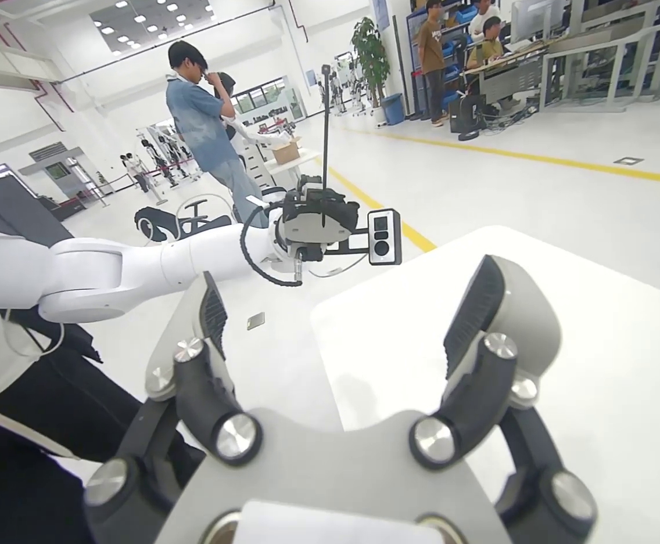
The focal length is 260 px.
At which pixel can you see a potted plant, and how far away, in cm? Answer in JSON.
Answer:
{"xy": [370, 44], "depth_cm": 430.7}

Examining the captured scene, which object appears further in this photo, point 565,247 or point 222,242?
point 565,247

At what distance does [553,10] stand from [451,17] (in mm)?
1361

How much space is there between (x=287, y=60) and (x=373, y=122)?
246.5cm

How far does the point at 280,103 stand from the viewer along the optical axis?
601.6 cm

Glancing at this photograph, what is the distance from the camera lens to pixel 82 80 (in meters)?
5.07

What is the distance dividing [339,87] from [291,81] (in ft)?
3.79

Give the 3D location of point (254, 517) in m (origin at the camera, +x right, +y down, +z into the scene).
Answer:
(-0.014, 0.046, 0.053)

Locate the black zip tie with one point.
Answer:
(325, 141)

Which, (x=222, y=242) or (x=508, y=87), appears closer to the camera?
(x=222, y=242)

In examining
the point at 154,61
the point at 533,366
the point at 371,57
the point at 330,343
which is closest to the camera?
the point at 533,366

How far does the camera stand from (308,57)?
5.60 meters

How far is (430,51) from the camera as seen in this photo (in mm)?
3616

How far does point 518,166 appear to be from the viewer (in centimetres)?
231.7

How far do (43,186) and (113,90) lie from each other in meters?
2.34

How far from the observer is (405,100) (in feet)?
15.06

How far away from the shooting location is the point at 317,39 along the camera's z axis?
214.37 inches

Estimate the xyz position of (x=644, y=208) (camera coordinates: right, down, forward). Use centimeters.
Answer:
(187.7, -38.2, 146.0)

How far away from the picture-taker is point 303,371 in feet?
4.72
